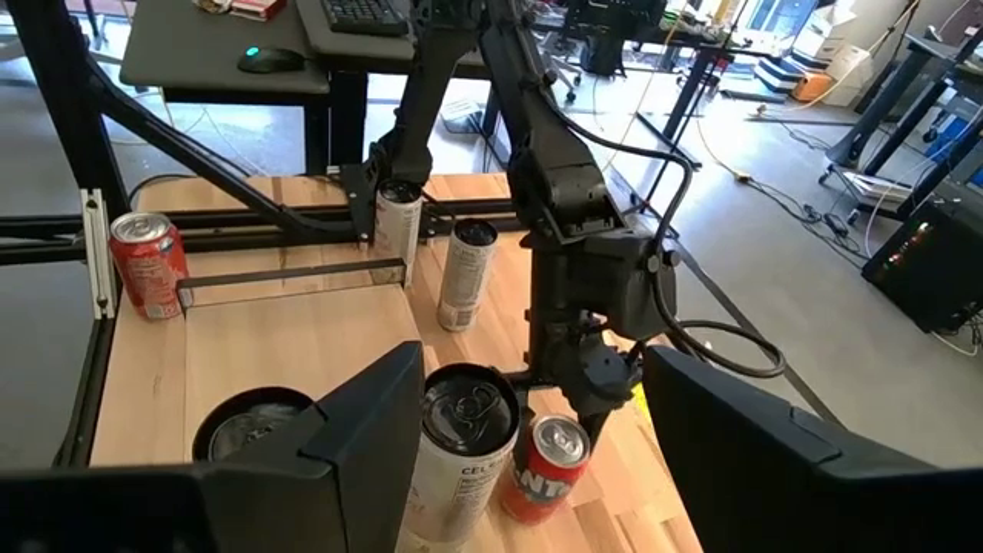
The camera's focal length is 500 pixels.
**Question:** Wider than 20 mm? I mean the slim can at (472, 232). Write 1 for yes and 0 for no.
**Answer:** 1

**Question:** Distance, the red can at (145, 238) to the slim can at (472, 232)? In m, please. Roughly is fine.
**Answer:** 0.36 m

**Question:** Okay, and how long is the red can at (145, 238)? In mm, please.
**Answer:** 126 mm

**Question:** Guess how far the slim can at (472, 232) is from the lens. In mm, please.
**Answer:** 610 mm

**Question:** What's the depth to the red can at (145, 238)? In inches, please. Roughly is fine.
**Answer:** 21 in

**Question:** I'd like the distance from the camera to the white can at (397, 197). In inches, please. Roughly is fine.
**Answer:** 25 in

